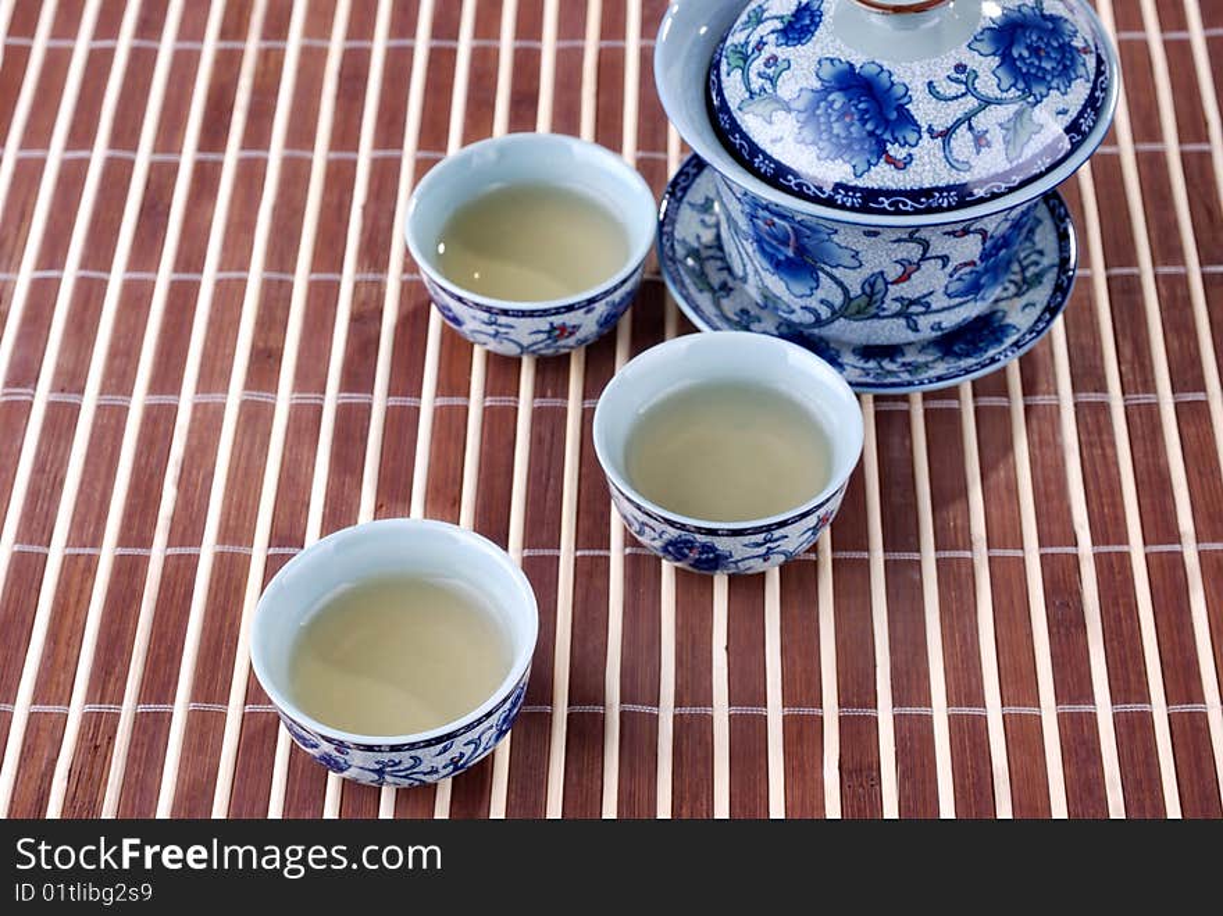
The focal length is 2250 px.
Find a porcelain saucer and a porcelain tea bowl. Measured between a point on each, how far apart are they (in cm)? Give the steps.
Porcelain saucer: at (867, 364), depth ≈ 56.9 cm
Porcelain tea bowl: at (373, 563), depth ≈ 52.8 cm
Gap in the image plane ≈ 13.0 cm
Depth gap = 56.9 - 52.8 = 4.1 cm
Straight-line distance = √(gap in the image plane² + depth gap²) = √(13.0² + 4.1²) = 13.6 cm
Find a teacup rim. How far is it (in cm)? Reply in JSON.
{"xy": [391, 530], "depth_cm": 52.4}
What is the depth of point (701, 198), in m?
0.604
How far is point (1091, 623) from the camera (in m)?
0.549
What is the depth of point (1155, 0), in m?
0.677
